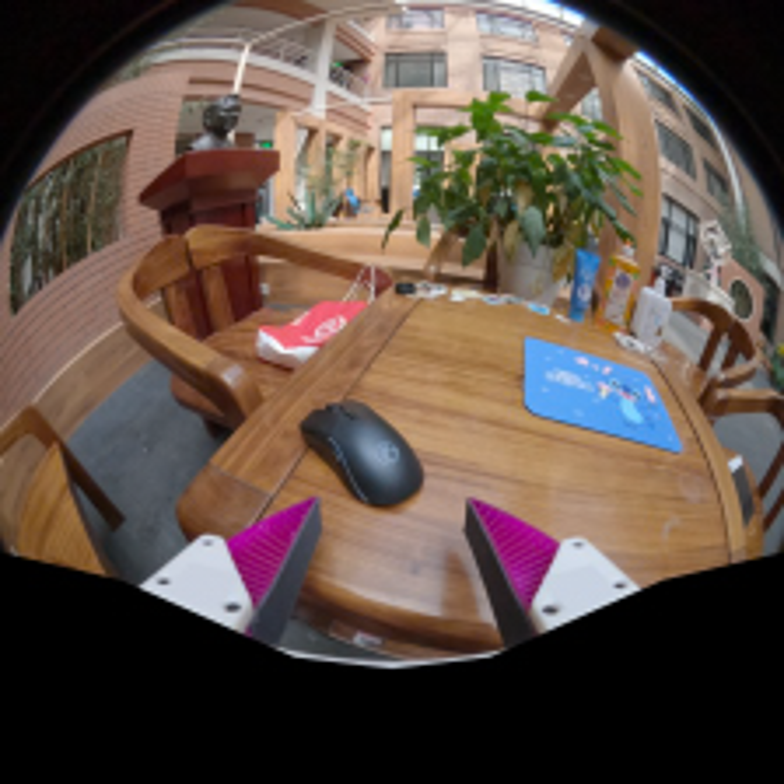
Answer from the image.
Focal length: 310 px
Q: Suppose the dark mouse near (372, 460) stays put and the potted plant near (537, 197) is blown toward it. Would the potted plant near (537, 197) drift to the right in the photo?
A: no
Q: If the dark mouse near (372, 460) and the potted plant near (537, 197) were accidentally swapped, on which side of the dark mouse near (372, 460) would the potted plant near (537, 197) then be, left or right?
A: left
Q: Going from the bottom of the image toward the top, which do you get to later: the potted plant near (537, 197) or the dark mouse near (372, 460)?
A: the potted plant
